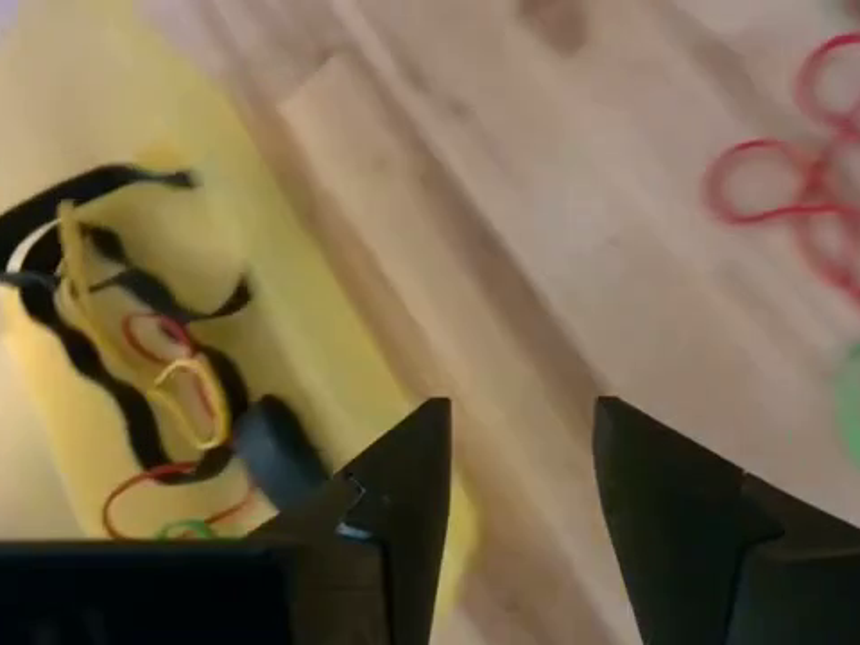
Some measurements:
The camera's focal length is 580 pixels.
Q: The gripper tips — how far from the translucent yellow bin at <79, 99>, in centimetres? Tell me briefly.
A: The fingertips are 26.6 cm from the translucent yellow bin at <79, 99>.
